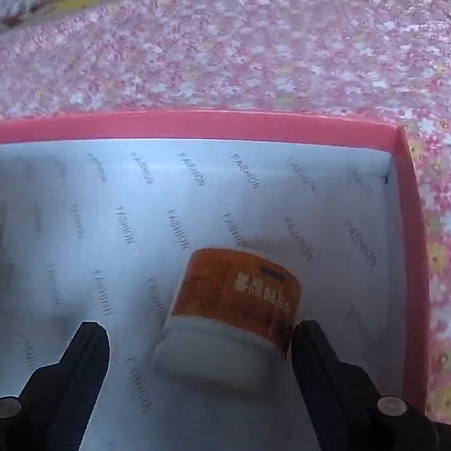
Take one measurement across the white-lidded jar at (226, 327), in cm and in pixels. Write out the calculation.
Physical size ≈ 4.0 cm
Endpoints: (213, 384), (245, 251)
Size in pixels = √((245 - 213)² + (384 - 251)²) = 137 px
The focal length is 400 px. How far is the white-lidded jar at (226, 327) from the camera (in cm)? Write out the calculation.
Distance = focal length · physical size / size in pixels = 400 · 4.0 / 137 = 11.7 cm
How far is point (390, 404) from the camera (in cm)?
7.2
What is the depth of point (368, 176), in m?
0.174
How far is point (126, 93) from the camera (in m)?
0.283
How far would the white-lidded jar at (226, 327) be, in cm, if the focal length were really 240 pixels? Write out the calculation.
Distance = focal length · physical size / size in pixels = 240 · 4.0 / 137 = 7.0 cm
